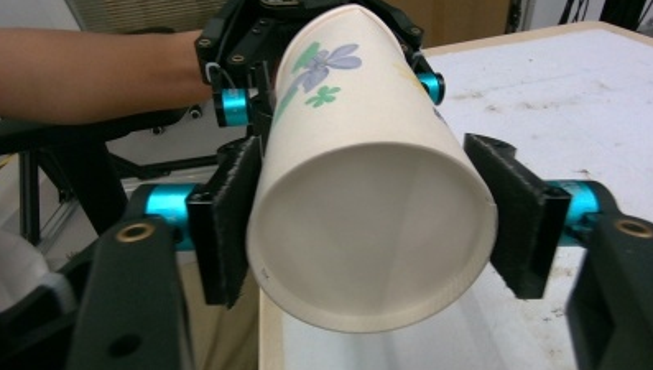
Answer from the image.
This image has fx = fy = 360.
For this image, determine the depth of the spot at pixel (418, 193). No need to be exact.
74 mm
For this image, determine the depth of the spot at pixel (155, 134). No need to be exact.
1880 mm
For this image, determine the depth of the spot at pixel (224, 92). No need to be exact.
151 mm
